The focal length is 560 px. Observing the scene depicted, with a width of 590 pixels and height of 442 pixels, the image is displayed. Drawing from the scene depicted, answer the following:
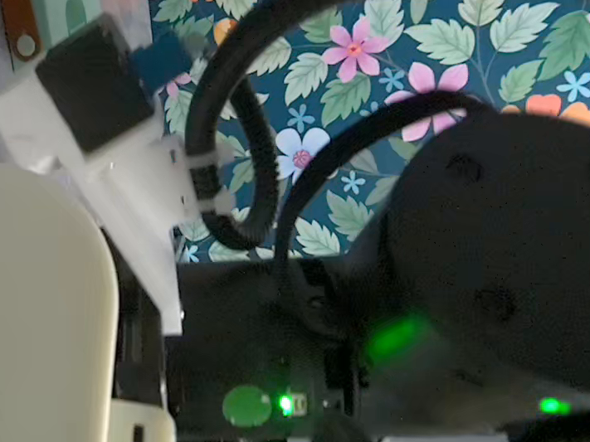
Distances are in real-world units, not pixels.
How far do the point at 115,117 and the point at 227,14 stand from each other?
622 mm

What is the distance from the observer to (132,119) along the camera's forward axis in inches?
6.05

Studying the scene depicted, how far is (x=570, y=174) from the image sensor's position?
0.136 meters

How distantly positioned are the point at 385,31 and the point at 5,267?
0.694m

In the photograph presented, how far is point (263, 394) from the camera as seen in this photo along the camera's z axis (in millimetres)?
183

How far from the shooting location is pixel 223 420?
18.4cm

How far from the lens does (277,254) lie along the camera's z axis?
0.197 metres

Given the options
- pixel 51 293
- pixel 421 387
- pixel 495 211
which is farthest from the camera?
pixel 421 387

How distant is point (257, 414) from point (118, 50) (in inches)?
4.34

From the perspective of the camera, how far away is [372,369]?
0.179m

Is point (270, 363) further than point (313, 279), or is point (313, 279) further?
point (313, 279)

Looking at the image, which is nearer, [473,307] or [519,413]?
[473,307]

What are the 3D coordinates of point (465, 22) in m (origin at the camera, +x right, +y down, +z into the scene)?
(0.186, -0.221, 0.738)

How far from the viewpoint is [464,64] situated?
757 mm

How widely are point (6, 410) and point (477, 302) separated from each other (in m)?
0.091

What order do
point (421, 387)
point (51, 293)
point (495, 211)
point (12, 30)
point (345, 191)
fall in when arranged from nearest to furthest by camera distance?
point (51, 293) → point (495, 211) → point (421, 387) → point (12, 30) → point (345, 191)

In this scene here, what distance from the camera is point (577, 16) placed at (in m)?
0.736

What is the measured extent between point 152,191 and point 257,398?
0.065 metres

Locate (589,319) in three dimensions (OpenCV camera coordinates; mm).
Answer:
(47, 14, 127)

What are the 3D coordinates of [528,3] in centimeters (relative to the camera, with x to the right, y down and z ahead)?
(24.4, -23.3, 73.0)

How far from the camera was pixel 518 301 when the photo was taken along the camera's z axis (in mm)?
126

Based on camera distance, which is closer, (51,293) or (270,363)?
(51,293)

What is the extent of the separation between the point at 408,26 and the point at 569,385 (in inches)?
26.39
